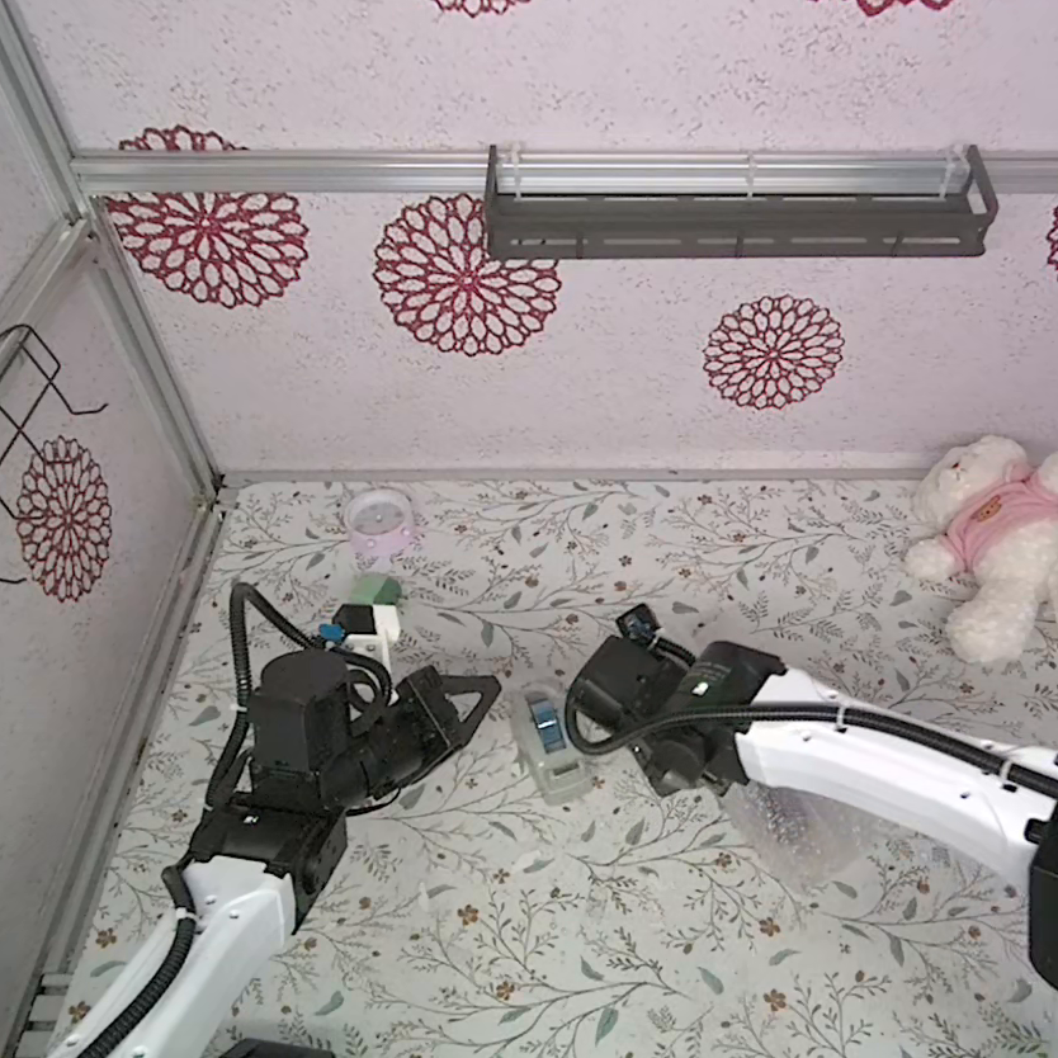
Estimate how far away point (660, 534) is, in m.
1.182
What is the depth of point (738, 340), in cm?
113.9
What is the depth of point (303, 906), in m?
0.604
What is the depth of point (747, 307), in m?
1.101
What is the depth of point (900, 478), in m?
1.244
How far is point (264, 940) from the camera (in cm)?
55.7
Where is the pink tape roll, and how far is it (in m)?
(385, 529), 1.151 m
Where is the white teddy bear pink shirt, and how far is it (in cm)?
(1001, 524), 107.0 cm
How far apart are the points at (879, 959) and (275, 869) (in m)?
0.551
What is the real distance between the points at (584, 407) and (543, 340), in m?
0.111
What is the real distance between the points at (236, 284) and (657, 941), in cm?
82.9
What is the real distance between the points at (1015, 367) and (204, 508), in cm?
106.2
